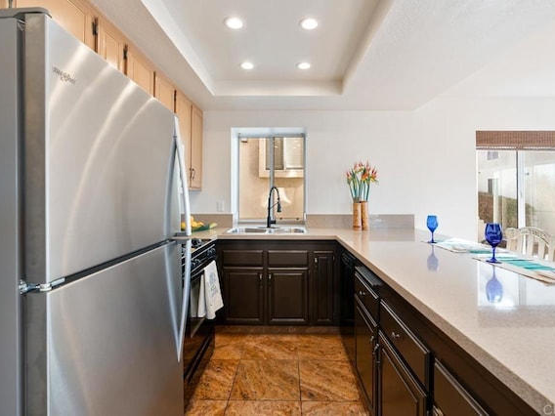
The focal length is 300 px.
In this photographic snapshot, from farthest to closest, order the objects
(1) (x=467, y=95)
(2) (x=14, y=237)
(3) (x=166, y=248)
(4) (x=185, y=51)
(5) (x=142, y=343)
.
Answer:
(1) (x=467, y=95), (4) (x=185, y=51), (3) (x=166, y=248), (5) (x=142, y=343), (2) (x=14, y=237)

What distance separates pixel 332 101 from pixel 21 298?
2.84 m

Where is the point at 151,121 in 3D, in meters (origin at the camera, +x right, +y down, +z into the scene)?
(-0.48, -0.33, 1.12)

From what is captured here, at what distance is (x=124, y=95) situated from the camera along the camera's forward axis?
94 cm

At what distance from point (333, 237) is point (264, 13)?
1.78 m

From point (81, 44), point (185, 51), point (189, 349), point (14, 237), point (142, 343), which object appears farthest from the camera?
point (185, 51)

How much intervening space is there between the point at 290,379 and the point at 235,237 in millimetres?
1214

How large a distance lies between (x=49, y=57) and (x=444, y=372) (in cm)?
125

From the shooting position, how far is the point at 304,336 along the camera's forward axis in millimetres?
2675

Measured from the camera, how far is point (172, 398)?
4.33 feet

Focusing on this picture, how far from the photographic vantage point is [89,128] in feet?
2.55

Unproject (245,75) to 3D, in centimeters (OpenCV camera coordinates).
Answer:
(-29, -122, 273)

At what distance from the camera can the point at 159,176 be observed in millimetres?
1192

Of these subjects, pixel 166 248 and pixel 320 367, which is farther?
pixel 320 367

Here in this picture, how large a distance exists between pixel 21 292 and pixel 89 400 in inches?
14.1

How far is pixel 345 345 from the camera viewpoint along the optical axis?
236cm

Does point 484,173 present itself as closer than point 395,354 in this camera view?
No

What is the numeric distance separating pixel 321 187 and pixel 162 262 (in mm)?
2314

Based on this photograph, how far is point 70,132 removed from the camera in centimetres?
72

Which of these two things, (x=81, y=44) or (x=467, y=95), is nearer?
(x=81, y=44)

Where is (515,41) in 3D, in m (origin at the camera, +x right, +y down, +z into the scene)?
(1.47, -1.03, 1.82)

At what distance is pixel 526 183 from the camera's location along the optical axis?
344 centimetres

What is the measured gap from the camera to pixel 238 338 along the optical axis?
2.64 m
